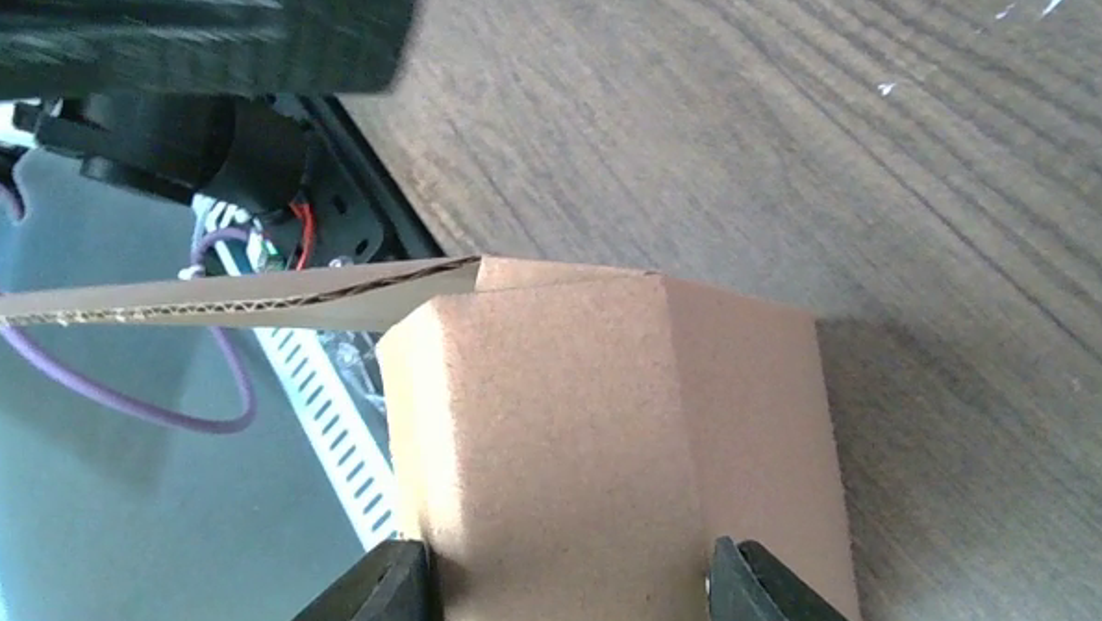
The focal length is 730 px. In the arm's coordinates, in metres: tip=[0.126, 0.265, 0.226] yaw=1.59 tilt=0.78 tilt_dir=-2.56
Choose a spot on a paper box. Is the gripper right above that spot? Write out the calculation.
Paper box: pixel (595, 423)
Going straight down, the gripper lands at: (569, 583)
Offset right in the picture: about 0.005 m
Offset up in the picture: about 0.021 m
Picture right, in the arm's axes = (cos(yaw), sin(yaw)) = (cos(1.59), sin(1.59)) = (-0.019, 1.000)
Picture up, in the arm's axes = (-sin(yaw), cos(yaw)) = (-1.000, -0.019)
Move = offset right * picture right + offset up * picture up = 0.005 * (-0.019, 1.000) + 0.021 * (-1.000, -0.019) = (-0.021, 0.005) m
New position = tip + move = (0.126, 0.265) + (-0.021, 0.005) = (0.105, 0.270) m
Length of the move = sqrt((-0.021)^2 + 0.005^2) = 0.022 m
Lined up (within 0.02 m)? 0.022 >= 0.02, so no
